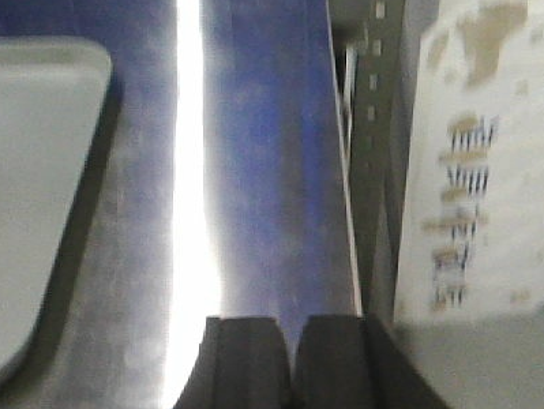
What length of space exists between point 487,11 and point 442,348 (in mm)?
670

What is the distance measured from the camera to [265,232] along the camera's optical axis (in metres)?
0.328

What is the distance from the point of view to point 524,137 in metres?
0.953

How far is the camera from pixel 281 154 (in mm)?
367

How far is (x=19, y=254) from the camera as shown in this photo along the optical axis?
1.057 feet

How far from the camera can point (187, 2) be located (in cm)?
48.8

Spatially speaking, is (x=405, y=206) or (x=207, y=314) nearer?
(x=207, y=314)

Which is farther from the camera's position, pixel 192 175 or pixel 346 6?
pixel 346 6

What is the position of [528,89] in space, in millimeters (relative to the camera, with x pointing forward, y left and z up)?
(890, -342, 154)

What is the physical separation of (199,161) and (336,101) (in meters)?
0.092

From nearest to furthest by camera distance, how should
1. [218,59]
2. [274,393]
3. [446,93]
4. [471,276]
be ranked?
[274,393] < [218,59] < [446,93] < [471,276]

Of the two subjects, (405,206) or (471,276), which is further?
(471,276)

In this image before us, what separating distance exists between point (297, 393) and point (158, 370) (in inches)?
7.76

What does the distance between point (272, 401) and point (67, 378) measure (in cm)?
21.1

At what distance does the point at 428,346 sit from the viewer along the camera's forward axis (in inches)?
49.31

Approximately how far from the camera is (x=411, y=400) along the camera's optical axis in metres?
0.088

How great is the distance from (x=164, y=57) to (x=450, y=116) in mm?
573

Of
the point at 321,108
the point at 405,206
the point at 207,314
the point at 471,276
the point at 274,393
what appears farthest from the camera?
the point at 471,276

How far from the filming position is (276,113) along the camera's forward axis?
39.2cm

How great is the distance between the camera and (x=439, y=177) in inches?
39.50

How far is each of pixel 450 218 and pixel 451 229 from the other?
0.094 ft

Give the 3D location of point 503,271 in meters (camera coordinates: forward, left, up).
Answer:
(1.189, -0.409, -0.119)

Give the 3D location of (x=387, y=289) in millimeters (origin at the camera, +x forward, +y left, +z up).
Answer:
(1253, -215, -159)
